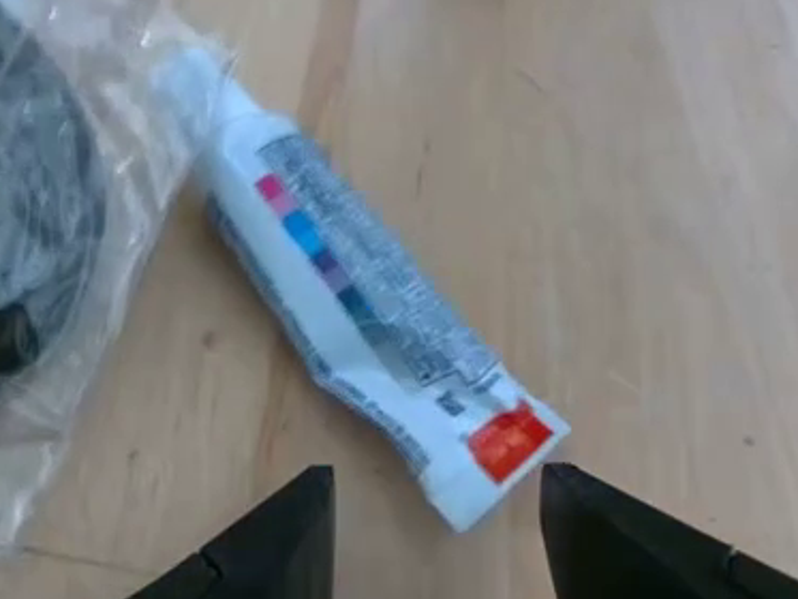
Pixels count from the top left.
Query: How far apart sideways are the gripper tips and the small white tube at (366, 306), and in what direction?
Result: Left 11 millimetres.
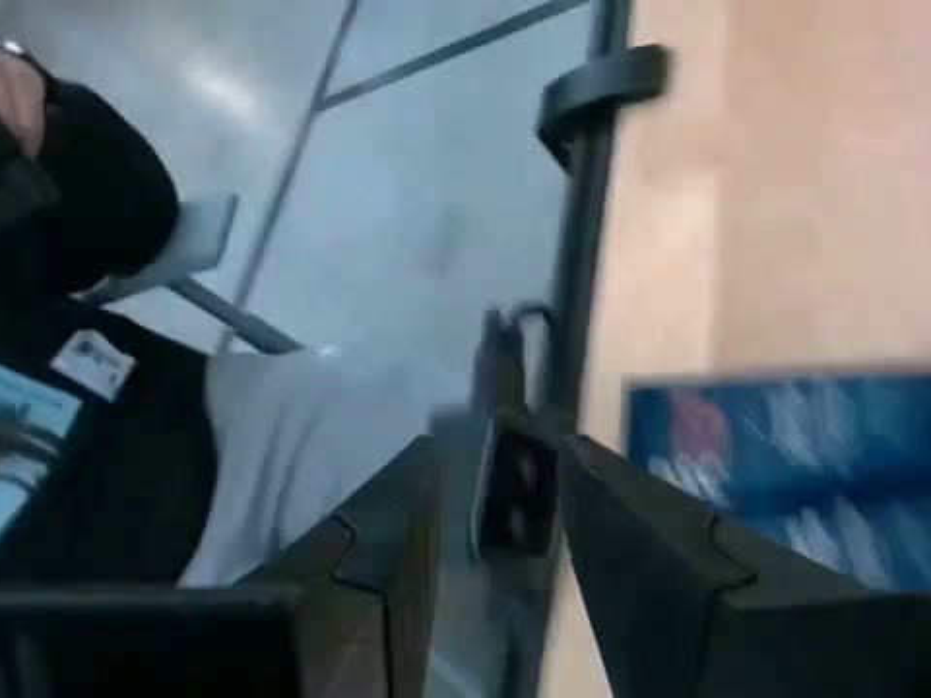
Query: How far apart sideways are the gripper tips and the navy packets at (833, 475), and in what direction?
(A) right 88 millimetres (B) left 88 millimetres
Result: (A) right 88 millimetres
